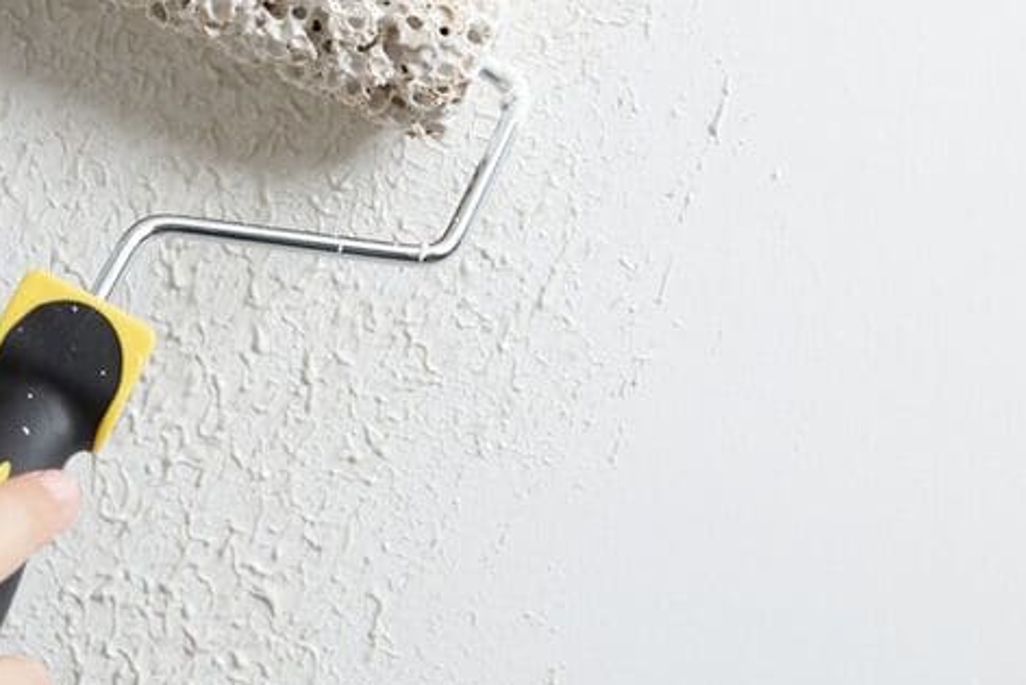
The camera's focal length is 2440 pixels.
Prompt: How far does the camera sit from the metal roller rod? Reply in plain English.
Response: Roughly 77.2 centimeters from the viewpoint.

Prompt: How far does the camera sit from the black rubber grip? Reply in plain English.
Response: Roughly 68.0 centimeters from the viewpoint.

Prompt: Can you measure the metal roller rod near [329, 238] to the black rubber grip near [22, 431]? Reply in plain English.
Response: Close to 13.6 centimeters.

